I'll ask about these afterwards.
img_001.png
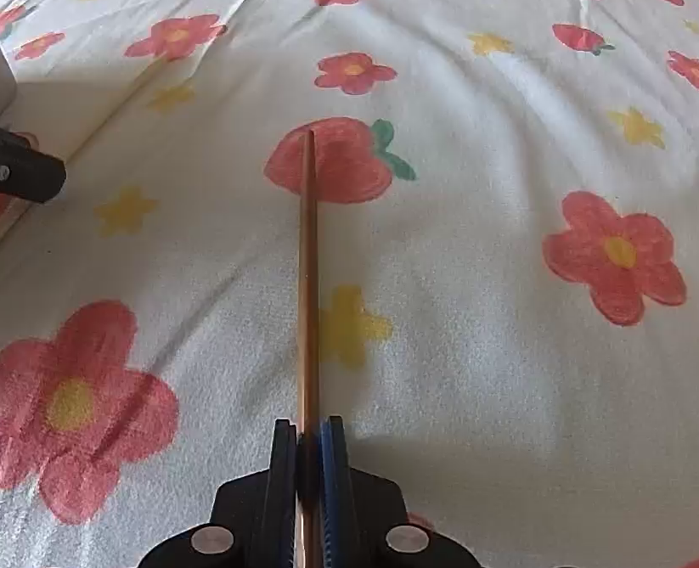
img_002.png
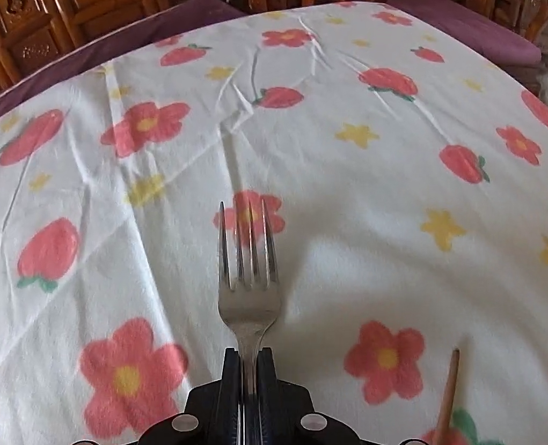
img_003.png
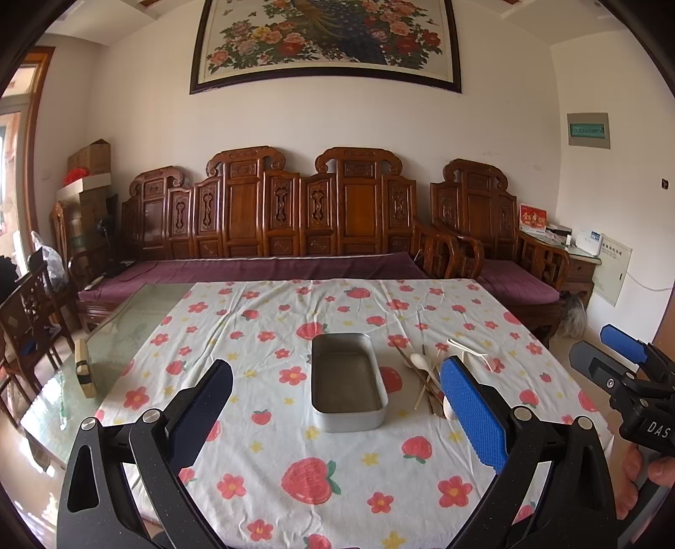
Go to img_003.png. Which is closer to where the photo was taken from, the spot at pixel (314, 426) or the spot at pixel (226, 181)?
The spot at pixel (314, 426)
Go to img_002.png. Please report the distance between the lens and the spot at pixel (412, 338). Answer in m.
0.125 m
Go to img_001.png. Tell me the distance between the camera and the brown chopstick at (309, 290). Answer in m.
0.152 m
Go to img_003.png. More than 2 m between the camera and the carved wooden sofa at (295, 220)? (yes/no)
No
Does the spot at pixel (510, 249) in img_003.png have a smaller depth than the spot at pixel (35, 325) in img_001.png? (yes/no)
No
